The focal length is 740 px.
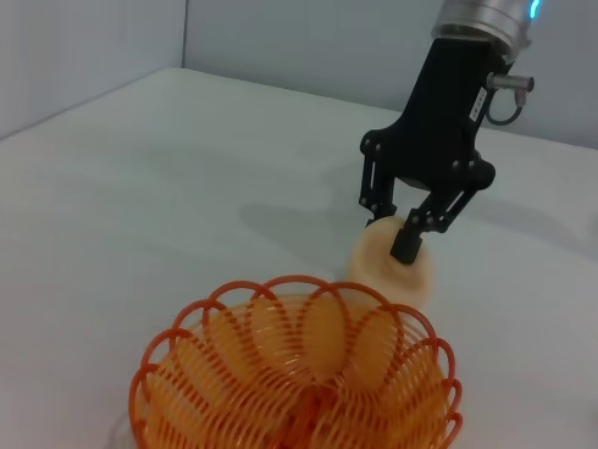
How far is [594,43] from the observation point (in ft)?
2.850

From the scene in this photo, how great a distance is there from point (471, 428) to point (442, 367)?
51 millimetres

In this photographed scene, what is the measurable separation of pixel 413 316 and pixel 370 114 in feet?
1.530

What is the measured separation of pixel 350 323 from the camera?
42.4cm

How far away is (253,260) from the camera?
0.541 metres

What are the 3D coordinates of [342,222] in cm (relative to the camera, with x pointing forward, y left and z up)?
(62.1, -3.6, 0.2)

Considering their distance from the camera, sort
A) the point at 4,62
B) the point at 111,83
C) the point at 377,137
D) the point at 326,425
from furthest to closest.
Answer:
the point at 111,83
the point at 4,62
the point at 377,137
the point at 326,425

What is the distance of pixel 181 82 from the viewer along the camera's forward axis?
3.018 ft

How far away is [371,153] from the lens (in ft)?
1.632

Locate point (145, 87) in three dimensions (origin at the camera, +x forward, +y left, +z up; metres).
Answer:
(0.881, 0.183, 0.165)

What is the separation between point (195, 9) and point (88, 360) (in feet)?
2.112

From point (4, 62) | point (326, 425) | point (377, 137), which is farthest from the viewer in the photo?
point (4, 62)

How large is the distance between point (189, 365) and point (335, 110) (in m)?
0.568

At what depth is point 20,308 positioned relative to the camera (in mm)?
446

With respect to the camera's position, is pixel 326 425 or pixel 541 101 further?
pixel 541 101

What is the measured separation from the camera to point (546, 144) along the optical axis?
2.966 feet

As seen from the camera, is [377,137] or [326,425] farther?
[377,137]

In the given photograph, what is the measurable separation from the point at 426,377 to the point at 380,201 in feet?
0.493

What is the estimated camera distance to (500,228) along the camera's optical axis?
26.09 inches

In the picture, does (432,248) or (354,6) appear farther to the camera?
(354,6)

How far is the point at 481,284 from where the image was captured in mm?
564

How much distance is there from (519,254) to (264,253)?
8.52 inches

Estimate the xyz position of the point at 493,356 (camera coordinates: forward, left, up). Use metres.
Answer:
(0.482, -0.123, -0.084)
